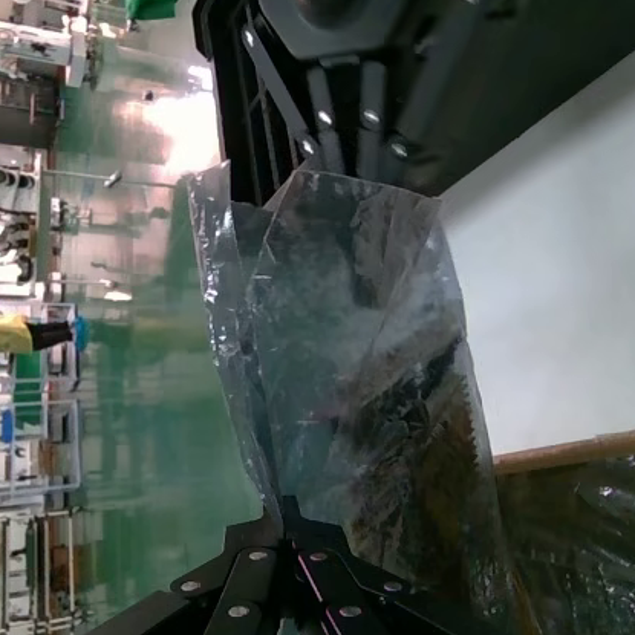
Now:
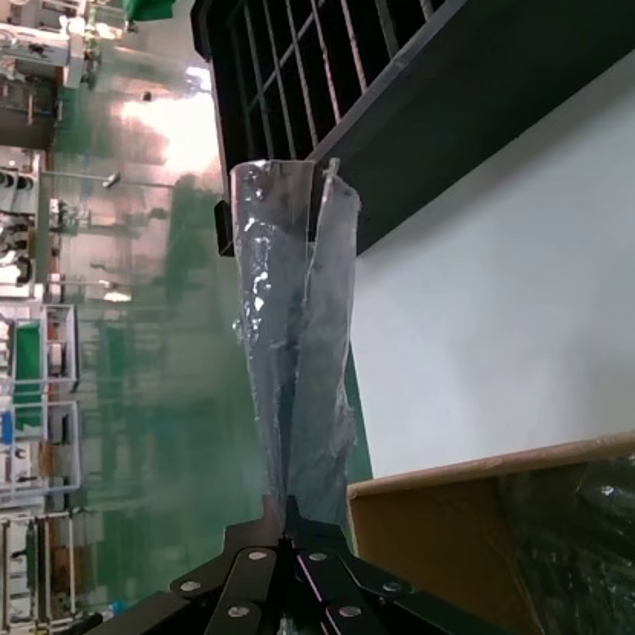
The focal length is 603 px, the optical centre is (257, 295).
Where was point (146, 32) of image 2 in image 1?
[148, 32]
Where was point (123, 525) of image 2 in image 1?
[122, 524]
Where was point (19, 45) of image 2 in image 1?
[21, 43]
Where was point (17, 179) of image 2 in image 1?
[19, 178]
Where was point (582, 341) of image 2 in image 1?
[581, 343]
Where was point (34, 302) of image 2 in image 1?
[35, 300]
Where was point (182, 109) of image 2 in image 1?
[184, 108]
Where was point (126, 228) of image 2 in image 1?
[127, 228]
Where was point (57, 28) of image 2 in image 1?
[59, 27]
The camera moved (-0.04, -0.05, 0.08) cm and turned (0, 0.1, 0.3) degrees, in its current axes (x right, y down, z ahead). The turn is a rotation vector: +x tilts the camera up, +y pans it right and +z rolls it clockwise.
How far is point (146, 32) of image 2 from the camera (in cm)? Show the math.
Same point in image 1: (148, 32)
Lens distortion: small
With the camera's turn undone = (148, 32) rotated by (0, -0.1, -0.3) degrees = (146, 32)
Disparity in x = 146 − 146 = 0 px, too small to triangulate
Depth by eye ≈ 458.2 cm
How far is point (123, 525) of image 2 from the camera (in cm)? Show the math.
Same point in image 1: (122, 524)
Lens distortion: small
With the camera's turn undone = (122, 524) rotated by (0, -0.1, -0.3) degrees = (122, 525)
Disparity in x = 122 − 123 = -1 px, too small to triangulate
Depth by eye ≈ 477.6 cm
